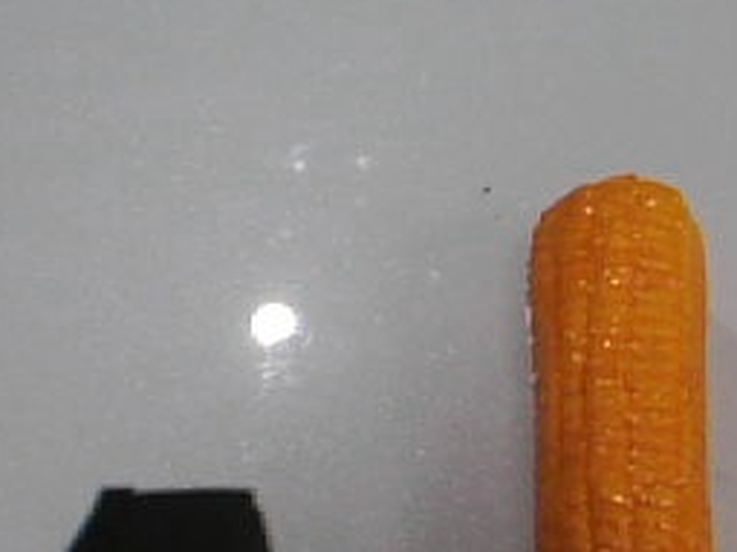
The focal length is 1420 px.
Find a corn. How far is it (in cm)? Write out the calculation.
Position in the image: (619, 255)
Edges: (537, 470), (705, 468)
Apparent size = sqrt((705 - 537)^2 + (470 - 468)^2) = 168 px
True size ≈ 3.7 cm
Distance = focal length * true size / apparent size = 1420 * 3.7 / 168 = 31.3 cm
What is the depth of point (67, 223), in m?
0.41
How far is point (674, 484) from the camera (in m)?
0.31
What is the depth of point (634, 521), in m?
0.30
